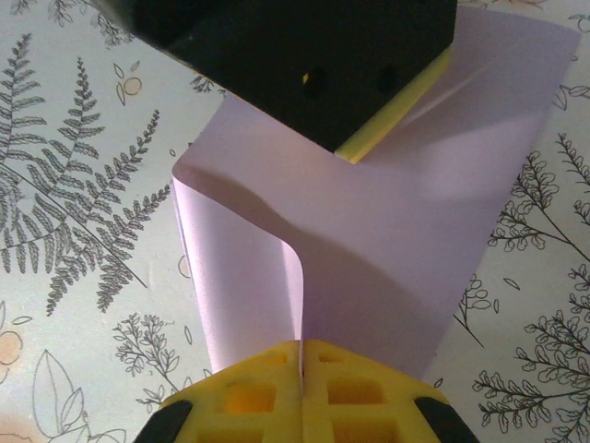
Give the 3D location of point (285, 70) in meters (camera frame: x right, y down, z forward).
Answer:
(-0.002, -0.026, 0.062)

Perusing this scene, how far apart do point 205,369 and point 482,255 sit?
90mm

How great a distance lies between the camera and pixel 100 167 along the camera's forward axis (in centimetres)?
12.9

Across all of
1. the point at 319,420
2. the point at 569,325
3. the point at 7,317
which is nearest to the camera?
the point at 319,420

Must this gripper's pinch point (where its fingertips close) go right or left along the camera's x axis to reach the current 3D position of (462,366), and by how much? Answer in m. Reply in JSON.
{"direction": "right", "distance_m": 0.045}

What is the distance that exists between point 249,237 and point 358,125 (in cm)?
5.4

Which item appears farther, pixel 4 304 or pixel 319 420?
pixel 4 304

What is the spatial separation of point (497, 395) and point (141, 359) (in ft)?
0.343

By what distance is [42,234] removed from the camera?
0.125m

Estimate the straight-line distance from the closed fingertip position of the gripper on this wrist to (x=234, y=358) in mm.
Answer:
26

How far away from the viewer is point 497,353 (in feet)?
0.329

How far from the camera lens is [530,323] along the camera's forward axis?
0.331ft

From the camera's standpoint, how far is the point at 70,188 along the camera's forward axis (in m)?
0.128

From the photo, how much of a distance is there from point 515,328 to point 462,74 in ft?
0.269

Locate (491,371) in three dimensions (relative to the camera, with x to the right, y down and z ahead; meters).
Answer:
(0.054, 0.042, 0.099)

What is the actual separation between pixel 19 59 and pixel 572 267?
21.2 centimetres

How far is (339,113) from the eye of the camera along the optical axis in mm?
73

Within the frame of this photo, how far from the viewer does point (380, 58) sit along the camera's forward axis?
71mm

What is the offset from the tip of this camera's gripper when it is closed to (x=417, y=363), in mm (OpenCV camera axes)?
(33, 5, 9)

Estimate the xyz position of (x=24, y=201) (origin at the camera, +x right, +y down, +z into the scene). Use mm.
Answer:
(-99, -7, 129)

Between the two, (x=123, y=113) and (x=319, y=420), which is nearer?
(x=319, y=420)

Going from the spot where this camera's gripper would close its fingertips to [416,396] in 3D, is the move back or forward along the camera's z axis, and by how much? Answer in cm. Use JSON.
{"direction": "back", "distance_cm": 3.0}

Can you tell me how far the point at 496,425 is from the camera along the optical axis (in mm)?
96

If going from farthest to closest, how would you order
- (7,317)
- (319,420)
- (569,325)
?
1. (7,317)
2. (569,325)
3. (319,420)

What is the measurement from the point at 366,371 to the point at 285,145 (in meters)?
0.076

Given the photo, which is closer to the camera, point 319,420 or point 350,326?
point 319,420

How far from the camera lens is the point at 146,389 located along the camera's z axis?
4.30 inches
